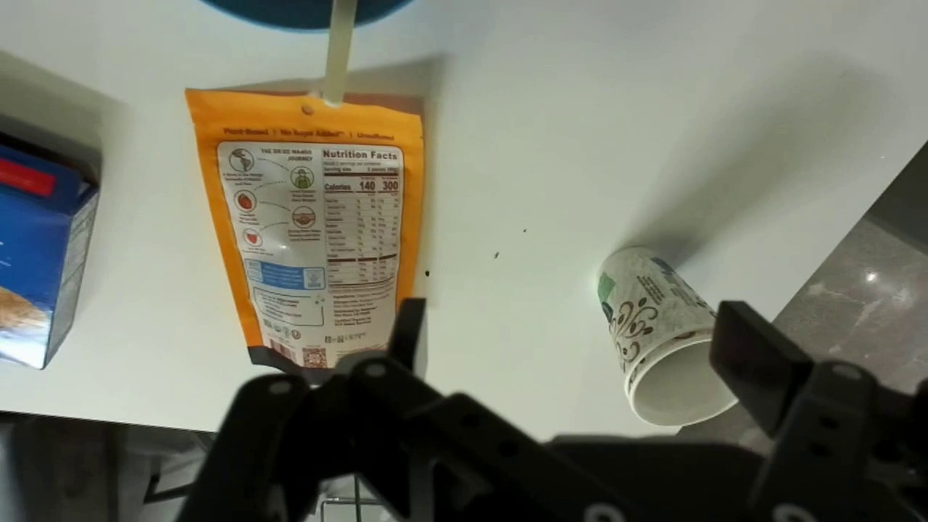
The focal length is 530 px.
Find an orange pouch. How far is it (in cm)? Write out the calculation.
Position in the image: (318, 239)
Edges: (216, 234), (420, 239)
Size in the image = √((420 − 216)² + (239 − 234)²) = 204 px
Real size ≈ 13.8 cm
Depth = focal length × real size ÷ size in the image = 530 × 13.8 ÷ 204 = 35.9 cm
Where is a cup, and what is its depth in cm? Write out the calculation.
Position in the image: (645, 312)
Edges: (641, 246), (691, 424)
Size in the image = √((691 − 641)² + (424 − 246)²) = 185 px
Real size ≈ 13.8 cm
Depth = focal length × real size ÷ size in the image = 530 × 13.8 ÷ 185 = 39.5 cm
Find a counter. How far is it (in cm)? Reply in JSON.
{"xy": [507, 167], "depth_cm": 37.8}
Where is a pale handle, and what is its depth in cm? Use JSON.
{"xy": [338, 61], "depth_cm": 24.5}
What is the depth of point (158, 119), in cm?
33.0
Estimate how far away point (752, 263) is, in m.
0.458
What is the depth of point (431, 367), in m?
0.483
